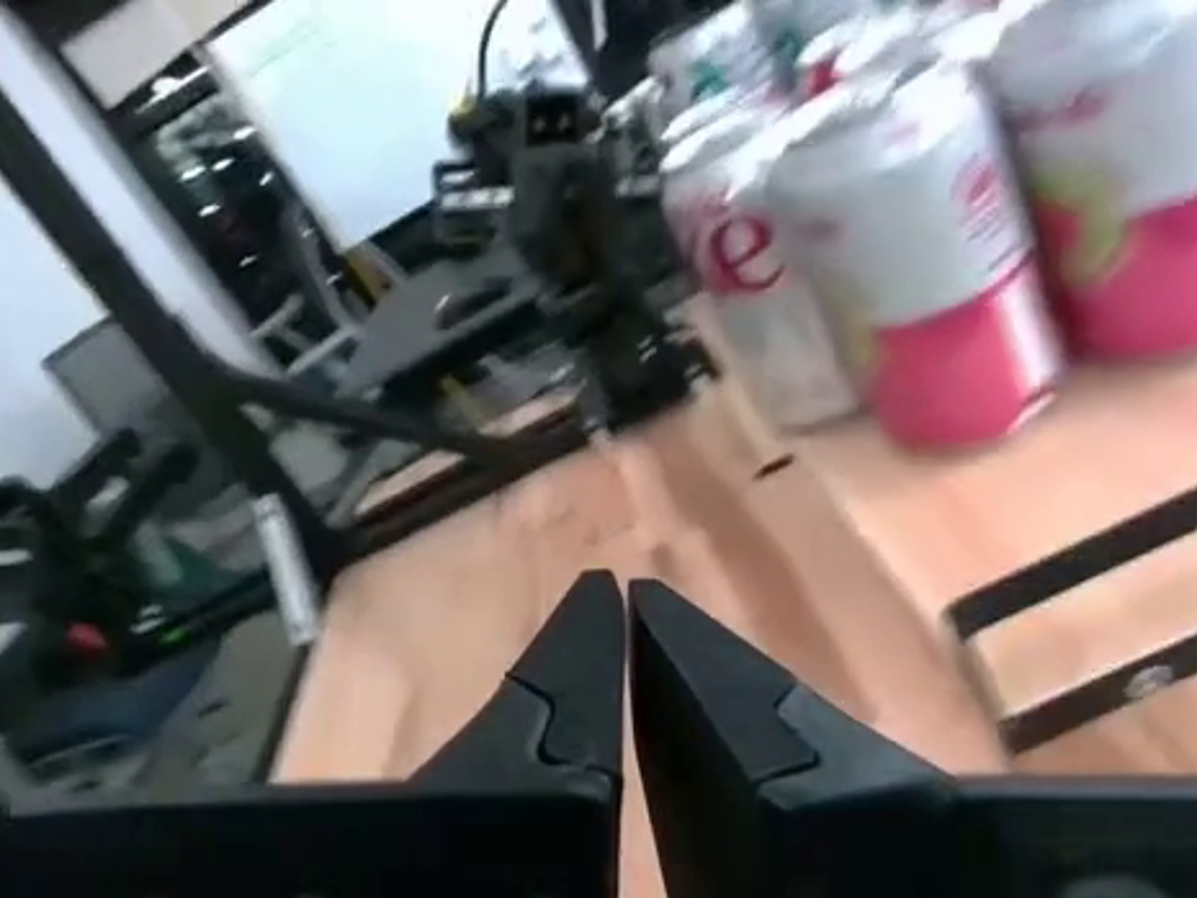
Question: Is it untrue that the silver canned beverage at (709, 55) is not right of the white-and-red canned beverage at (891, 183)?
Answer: no

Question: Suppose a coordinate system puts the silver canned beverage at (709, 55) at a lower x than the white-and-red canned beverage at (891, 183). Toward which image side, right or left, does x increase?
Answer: right

